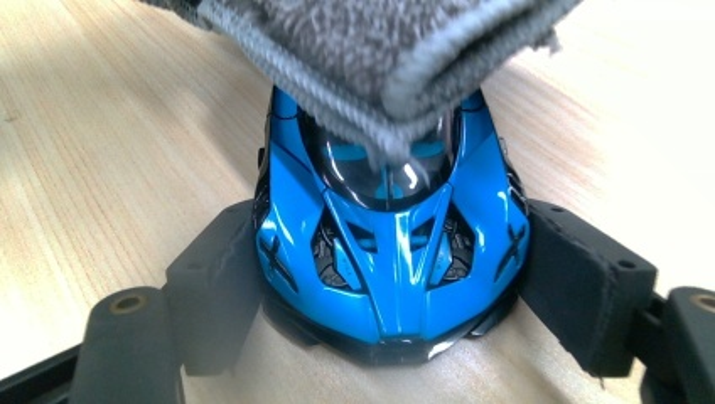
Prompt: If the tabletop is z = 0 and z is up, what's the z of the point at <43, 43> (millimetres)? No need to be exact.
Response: 0

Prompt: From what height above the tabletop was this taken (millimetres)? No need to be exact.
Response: 103

